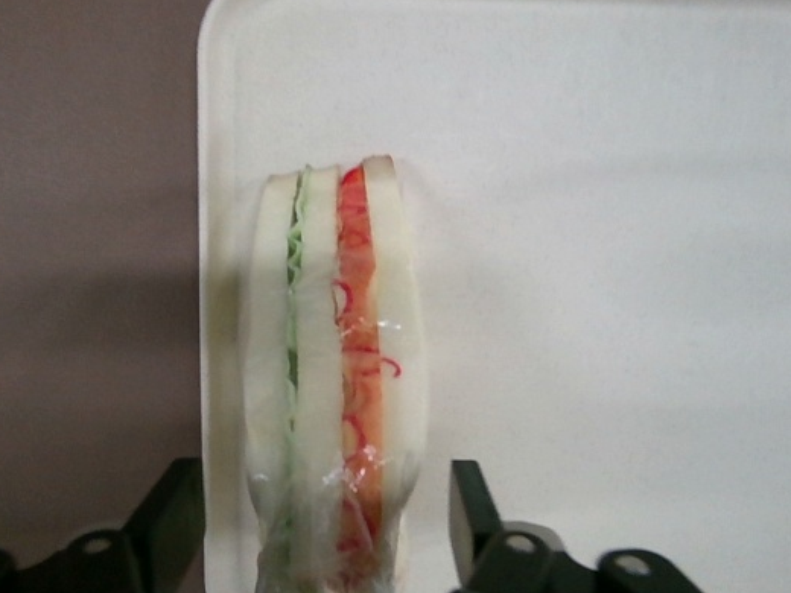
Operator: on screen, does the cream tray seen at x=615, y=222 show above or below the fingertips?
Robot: above
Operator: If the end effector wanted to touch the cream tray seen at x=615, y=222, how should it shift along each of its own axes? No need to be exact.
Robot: right: 0.10 meters, up: 0.07 meters, forward: 0.07 meters
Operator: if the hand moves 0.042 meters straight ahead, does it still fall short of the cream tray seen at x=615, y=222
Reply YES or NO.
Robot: YES
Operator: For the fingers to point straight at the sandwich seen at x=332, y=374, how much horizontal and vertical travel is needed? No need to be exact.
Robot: right: 0.00 meters, up: 0.03 meters
